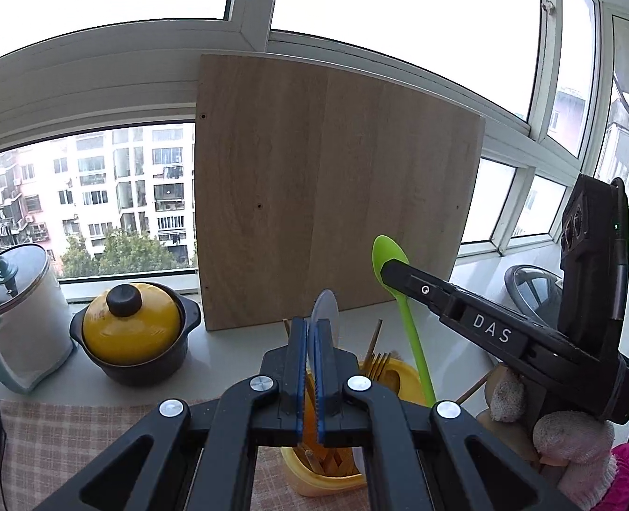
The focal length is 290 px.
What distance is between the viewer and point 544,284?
468 mm

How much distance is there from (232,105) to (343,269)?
318 mm

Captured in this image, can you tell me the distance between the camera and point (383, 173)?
446 mm

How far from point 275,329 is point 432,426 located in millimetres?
432

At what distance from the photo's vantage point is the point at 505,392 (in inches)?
4.58

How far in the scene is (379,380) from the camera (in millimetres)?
276

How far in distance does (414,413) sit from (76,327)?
0.42 meters

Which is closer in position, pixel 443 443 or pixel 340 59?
pixel 443 443

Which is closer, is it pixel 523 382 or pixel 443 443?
pixel 443 443

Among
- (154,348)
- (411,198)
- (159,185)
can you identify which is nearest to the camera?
(154,348)

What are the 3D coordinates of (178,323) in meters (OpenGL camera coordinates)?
(-0.182, -0.092, -0.351)

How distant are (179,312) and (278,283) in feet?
0.54

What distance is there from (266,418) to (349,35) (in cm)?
55.3

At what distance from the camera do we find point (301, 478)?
0.17m

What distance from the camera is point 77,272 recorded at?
42.8 centimetres

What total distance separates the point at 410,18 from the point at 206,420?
66.6 centimetres

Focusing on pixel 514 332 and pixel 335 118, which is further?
pixel 335 118

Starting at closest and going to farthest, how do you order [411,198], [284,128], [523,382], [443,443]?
[443,443] < [523,382] < [284,128] < [411,198]

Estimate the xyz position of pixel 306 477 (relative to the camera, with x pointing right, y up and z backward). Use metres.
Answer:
(-0.005, -0.164, -0.166)

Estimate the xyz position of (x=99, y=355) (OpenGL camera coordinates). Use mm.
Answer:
(-266, -126, -270)

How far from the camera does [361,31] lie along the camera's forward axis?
15.92 inches

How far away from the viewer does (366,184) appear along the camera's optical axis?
1.452 feet

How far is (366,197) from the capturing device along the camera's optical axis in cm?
45.3
